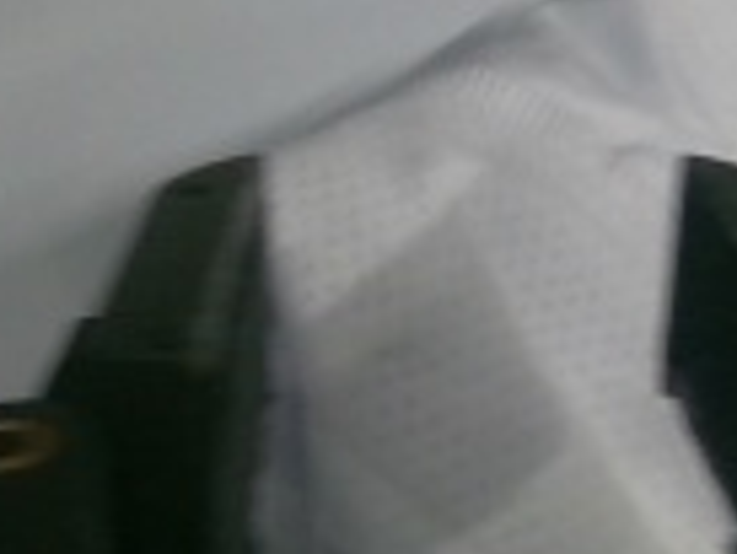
Camera-to-point (357, 13) range?
(A) 15.2 in (B) 3.4 in (C) 7.2 in (D) 1.6 in
C
What depth does the camera see point (648, 314) at?
(A) 9.1 in (B) 2.8 in (C) 5.0 in (D) 1.5 in
C
Which is closer to the camera if you compare point (234, 325) and point (352, 51)?
(A) point (234, 325) (B) point (352, 51)
A
So how far away from us is point (696, 45) in this picture?
(A) 16.6 in (B) 3.6 in (C) 7.7 in (D) 35.7 in
C
how far apart point (357, 13) and point (578, 363)
(A) 3.4 in (B) 0.8 in (C) 7.3 in (D) 1.6 in
A
Straight-line distance, point (648, 314) to point (696, 45)?
(A) 2.0 in (B) 3.3 in (C) 0.7 in (D) 1.2 in
B
What depth would a depth sensor at the camera report for point (578, 363)?
(A) 2.0 in (B) 4.5 in (C) 1.3 in (D) 3.0 in
B
